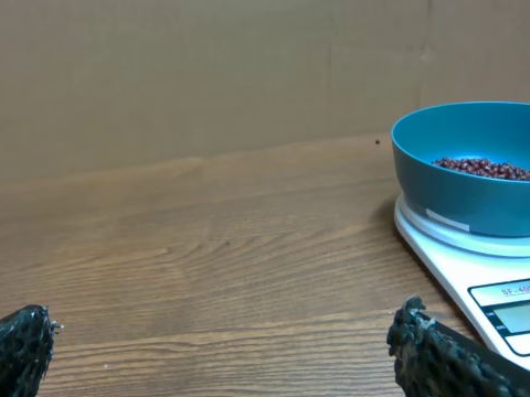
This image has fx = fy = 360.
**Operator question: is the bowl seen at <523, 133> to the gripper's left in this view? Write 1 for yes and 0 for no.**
0

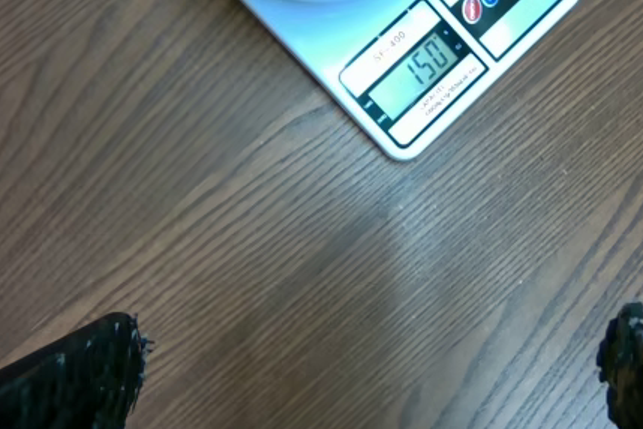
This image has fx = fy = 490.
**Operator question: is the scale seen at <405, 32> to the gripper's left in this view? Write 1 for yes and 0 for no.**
0

